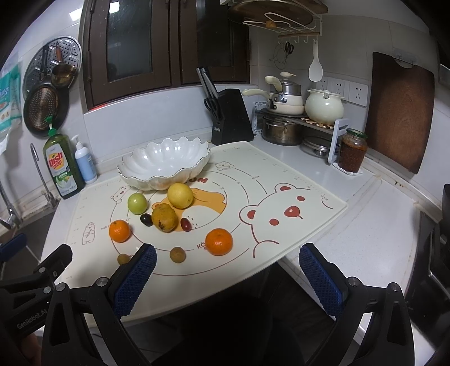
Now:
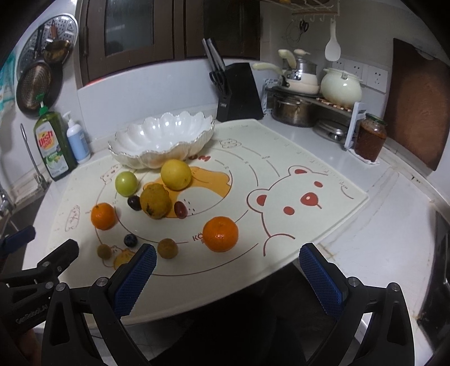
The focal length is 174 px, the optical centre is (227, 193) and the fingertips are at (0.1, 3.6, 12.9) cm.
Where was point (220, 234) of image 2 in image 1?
[218, 241]
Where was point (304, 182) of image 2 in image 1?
[288, 197]
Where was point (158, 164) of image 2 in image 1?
[164, 186]
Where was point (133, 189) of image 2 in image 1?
[144, 208]
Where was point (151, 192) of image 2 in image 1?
[161, 211]
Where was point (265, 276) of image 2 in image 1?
[254, 273]
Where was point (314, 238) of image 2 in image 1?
[295, 242]
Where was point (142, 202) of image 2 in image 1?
[154, 219]
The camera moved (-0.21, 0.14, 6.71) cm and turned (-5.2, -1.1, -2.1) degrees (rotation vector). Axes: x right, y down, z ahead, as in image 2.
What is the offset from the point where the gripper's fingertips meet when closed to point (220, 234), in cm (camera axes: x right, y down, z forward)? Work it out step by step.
In image 1: (218, 241)
Lens distortion: too large to triangulate
Depth ≈ 20.3 cm
Right of the camera = (x − centre x) × depth ÷ focal length = (220 − 227) × 20.3 ÷ 174 = -0.8 cm
Down from the camera = (y − centre y) × depth ÷ focal length = (234 − 193) × 20.3 ÷ 174 = 4.8 cm
Offset = (right, down, depth) − fingertips = (-0.8, 4.8, 20.3) − (0.1, 3.6, 12.9) = (-0.9, 1.2, 7.4) cm
Would the fingertips close on that exact spot? no
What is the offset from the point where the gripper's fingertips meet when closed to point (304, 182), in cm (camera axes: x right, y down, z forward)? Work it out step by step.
In image 1: (288, 197)
Lens distortion: too large to triangulate
Depth ≈ 33.0 cm
Right of the camera ≈ 15.7 cm
Down from the camera ≈ -2.3 cm
Offset = (right, down, depth) − fingertips = (15.7, -2.3, 33.0) − (0.1, 3.6, 12.9) = (15.6, -5.9, 20.1) cm
Would the fingertips close on that exact spot? no
